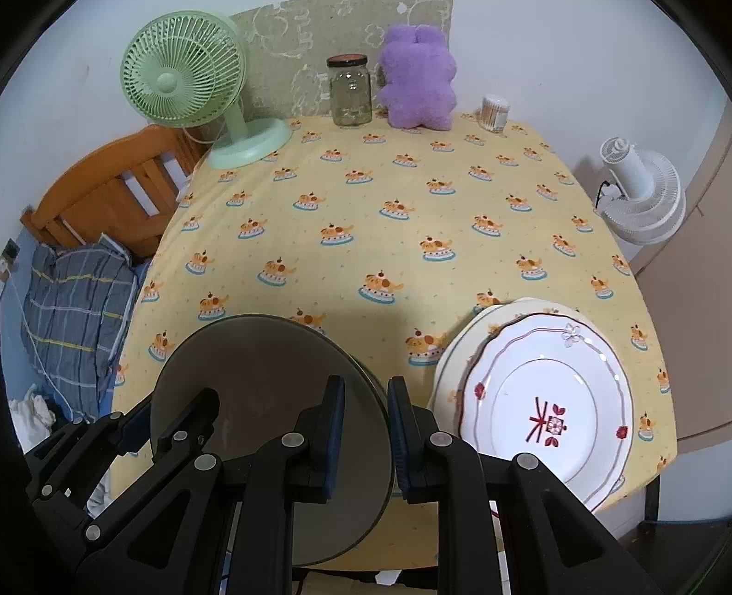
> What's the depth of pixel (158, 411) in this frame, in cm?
11.3 cm.
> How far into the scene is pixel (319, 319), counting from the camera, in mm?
270 mm.
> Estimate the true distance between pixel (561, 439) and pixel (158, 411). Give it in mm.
288 mm.
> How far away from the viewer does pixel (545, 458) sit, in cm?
16.8 cm.
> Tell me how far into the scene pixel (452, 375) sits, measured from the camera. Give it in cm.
19.5 cm.
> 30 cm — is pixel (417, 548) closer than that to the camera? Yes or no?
Yes.
